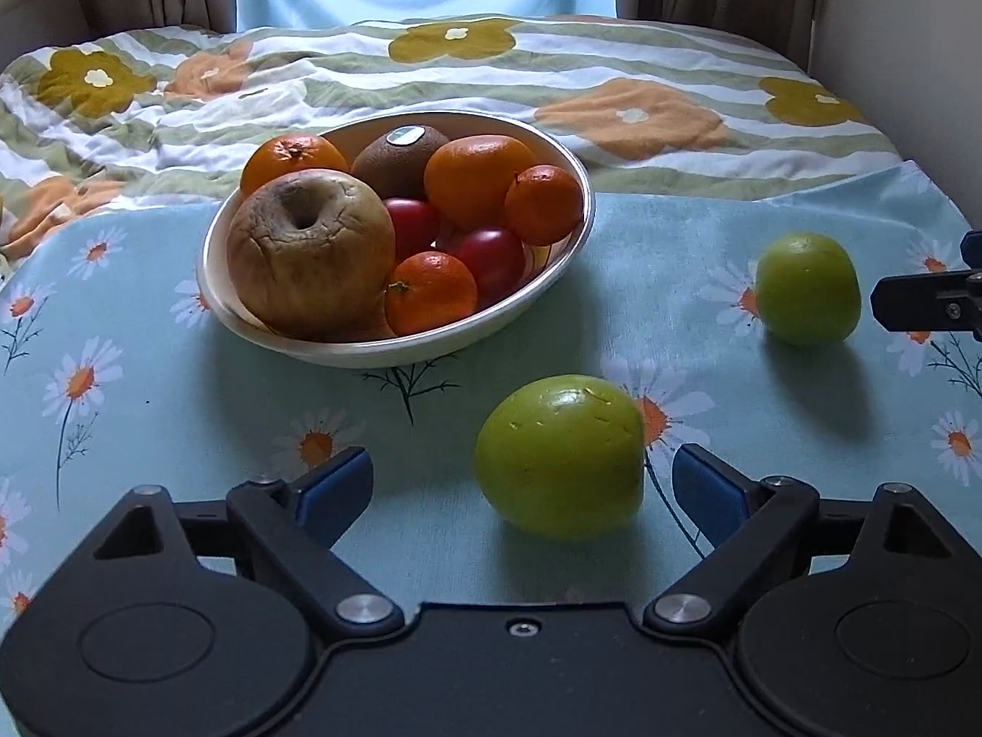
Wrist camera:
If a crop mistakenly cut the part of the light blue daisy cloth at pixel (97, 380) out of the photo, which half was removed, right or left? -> Left.
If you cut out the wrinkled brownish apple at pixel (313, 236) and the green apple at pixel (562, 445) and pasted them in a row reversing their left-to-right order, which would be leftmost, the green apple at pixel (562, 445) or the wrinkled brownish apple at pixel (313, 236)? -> The green apple.
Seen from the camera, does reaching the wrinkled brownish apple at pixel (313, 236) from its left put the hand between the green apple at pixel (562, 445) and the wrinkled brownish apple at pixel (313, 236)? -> No.
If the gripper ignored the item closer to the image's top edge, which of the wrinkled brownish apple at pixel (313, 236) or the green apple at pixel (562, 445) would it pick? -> The green apple.
